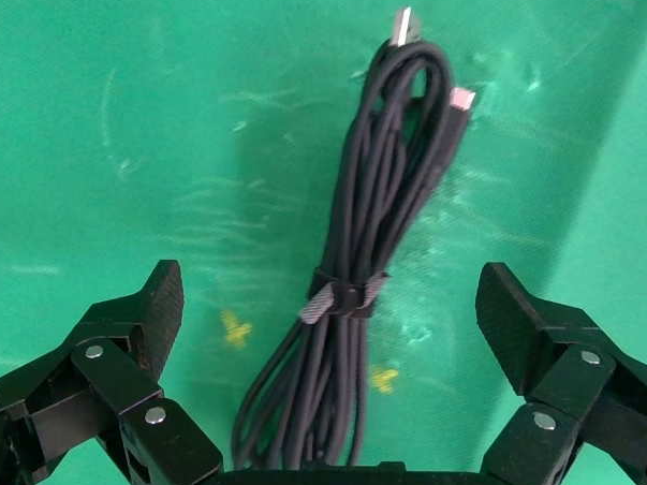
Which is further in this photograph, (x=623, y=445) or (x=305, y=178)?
(x=305, y=178)

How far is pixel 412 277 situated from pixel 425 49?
8.2 cm

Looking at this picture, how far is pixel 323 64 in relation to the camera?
172 millimetres

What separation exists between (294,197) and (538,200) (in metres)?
0.092

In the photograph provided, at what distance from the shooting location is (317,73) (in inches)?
6.77

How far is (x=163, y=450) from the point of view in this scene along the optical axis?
0.077 metres

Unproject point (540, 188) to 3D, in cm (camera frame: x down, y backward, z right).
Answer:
(-2.0, -17.9, 8.1)

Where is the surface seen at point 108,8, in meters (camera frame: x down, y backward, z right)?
(-0.086, -0.168, -0.079)

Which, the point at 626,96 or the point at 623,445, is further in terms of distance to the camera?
the point at 626,96

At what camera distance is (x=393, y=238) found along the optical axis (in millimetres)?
163

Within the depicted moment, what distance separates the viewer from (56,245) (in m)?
0.180

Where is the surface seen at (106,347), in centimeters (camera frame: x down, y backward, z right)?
(2.4, -10.3, -4.9)

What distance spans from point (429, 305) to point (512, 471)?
11.3cm

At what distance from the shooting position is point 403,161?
0.516ft

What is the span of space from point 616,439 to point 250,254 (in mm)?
127

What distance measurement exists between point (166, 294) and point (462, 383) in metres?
0.123

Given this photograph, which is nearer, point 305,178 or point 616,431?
point 616,431

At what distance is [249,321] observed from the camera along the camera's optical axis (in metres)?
0.186

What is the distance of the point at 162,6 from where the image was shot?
0.168 m

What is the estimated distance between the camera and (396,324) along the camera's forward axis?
187 mm

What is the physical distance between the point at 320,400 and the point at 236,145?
0.101m
